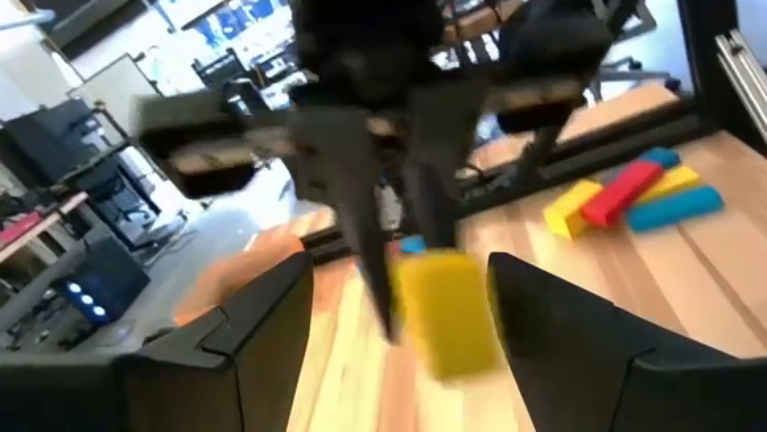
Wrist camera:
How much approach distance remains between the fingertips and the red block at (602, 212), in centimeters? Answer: 30.3 centimeters along the approach axis.
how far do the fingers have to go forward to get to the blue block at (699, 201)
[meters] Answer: Roughly 0.274 meters.
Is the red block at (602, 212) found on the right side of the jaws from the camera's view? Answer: yep
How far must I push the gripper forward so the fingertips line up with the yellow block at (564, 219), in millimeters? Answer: 317 millimeters along the approach axis.
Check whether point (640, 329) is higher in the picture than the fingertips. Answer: Nope.
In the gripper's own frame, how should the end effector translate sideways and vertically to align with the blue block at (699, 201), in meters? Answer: Aligning the claw with the blue block at (699, 201) in gripper coordinates takes 0.300 meters to the right and 0.081 meters down.
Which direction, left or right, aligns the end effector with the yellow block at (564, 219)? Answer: My answer: right.
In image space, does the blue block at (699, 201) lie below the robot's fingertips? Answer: Nope.
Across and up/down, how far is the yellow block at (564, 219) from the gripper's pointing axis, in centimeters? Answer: In the gripper's frame, pointing the fingers straight at the yellow block at (564, 219) calls for a shift of 19.9 centimeters to the right and 11.8 centimeters down.
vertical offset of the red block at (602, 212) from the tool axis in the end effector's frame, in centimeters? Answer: For the arm to point straight at the red block at (602, 212), its up/down shift in the gripper's own frame is 10.4 centimeters down.
